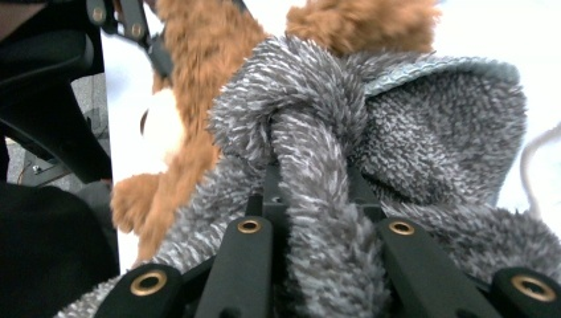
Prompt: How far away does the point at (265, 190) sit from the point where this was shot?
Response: 8.4 cm

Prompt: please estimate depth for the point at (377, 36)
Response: 11.6 cm

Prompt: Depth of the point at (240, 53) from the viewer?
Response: 16.8 cm

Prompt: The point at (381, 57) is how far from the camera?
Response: 10.4 cm

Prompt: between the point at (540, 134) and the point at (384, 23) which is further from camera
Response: the point at (540, 134)

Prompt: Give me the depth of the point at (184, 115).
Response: 17.2 cm

